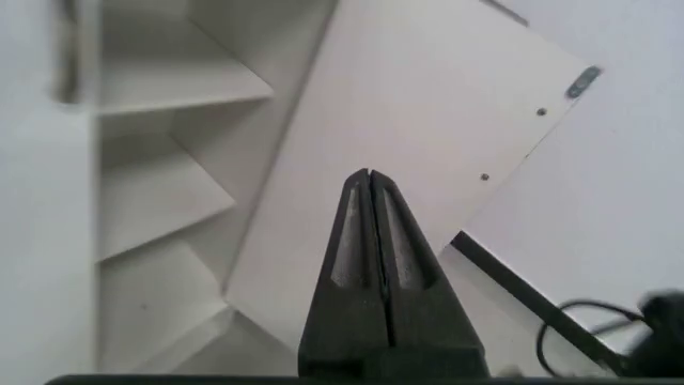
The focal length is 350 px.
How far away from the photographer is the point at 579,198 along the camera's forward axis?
99.8 cm

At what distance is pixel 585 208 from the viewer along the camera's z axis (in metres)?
0.986
